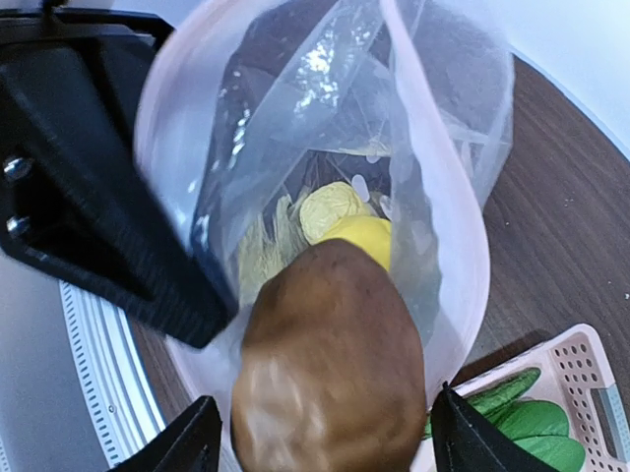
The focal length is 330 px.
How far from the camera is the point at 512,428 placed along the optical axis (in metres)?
0.223

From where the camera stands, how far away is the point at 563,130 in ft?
1.181

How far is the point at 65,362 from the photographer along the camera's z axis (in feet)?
1.247

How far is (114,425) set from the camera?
0.332 meters

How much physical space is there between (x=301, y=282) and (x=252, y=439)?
4.3 cm

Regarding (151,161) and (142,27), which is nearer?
(151,161)

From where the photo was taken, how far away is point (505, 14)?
0.408m

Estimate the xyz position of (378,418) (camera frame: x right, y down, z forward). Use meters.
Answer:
(0.014, 0.044, 0.070)

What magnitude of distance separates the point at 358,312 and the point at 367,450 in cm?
3.5

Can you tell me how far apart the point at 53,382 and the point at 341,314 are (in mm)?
557

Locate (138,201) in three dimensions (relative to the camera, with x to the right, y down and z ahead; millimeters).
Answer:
(-37, -7, 60)

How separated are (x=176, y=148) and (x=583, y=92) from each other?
0.560m

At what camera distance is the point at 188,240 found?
0.067m

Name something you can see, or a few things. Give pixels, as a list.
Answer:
- lemon (364, 236)

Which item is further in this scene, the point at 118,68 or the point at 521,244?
the point at 521,244

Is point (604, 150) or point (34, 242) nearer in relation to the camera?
point (34, 242)

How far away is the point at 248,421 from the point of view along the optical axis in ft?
0.237

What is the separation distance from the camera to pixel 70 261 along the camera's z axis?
0.071m
